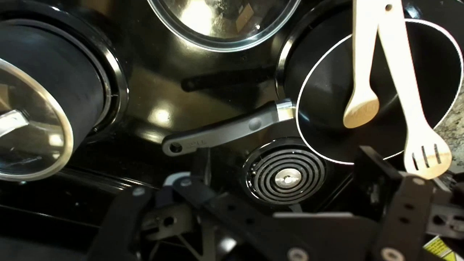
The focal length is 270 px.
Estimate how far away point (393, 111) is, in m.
0.43
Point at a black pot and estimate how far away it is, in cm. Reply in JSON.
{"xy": [50, 82], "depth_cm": 29.3}
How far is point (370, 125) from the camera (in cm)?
44.8
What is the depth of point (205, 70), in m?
0.41
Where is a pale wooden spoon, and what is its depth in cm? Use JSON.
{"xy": [427, 152], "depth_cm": 37.1}
